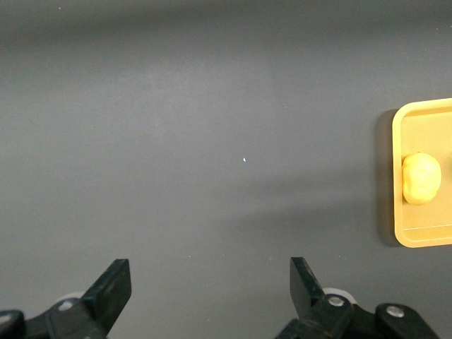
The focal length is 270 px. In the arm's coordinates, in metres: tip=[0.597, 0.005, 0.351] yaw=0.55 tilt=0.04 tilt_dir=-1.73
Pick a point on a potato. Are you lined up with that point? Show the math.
Potato: pixel (421, 179)
Spot straight below the gripper: (228, 182)
Error right in the picture: about 0.328 m
Error up in the picture: about 0.010 m
Picture right, in the arm's axes = (cos(yaw), sin(yaw)) = (cos(0.55), sin(0.55)) = (0.853, 0.523)
Picture up, in the arm's axes = (-sin(yaw), cos(yaw)) = (-0.523, 0.853)
Move = error right * picture right + error up * picture up = 0.328 * (0.853, 0.523) + 0.010 * (-0.523, 0.853) = (0.275, 0.180) m
Goal = tip + move = (0.597, 0.005) + (0.275, 0.180) = (0.872, 0.185) m
Length of the move = sqrt(0.275^2 + 0.180^2) = 0.329 m
Lined up (within 0.02 m)? 0.329 >= 0.02, so no
